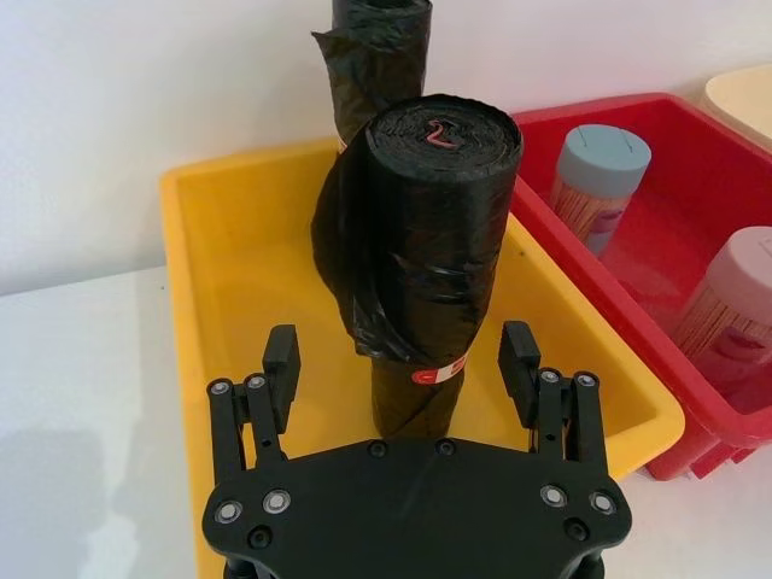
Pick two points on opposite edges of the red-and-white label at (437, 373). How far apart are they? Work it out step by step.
Physical size ≈ 2.0 cm
Endpoints: (415, 382), (464, 364)
Size in the image = √((464 - 415)² + (382 - 364)²) = 52 px
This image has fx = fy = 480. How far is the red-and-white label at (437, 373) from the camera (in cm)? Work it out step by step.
Depth = focal length × physical size / size in the image = 480 × 2.0 / 52 = 18.5 cm
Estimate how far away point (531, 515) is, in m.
0.099
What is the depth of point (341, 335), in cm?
28.2
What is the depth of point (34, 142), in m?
0.249
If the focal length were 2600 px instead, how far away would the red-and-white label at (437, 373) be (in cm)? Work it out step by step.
Depth = focal length × physical size / size in the image = 2600 × 2.0 / 52 = 100.0 cm
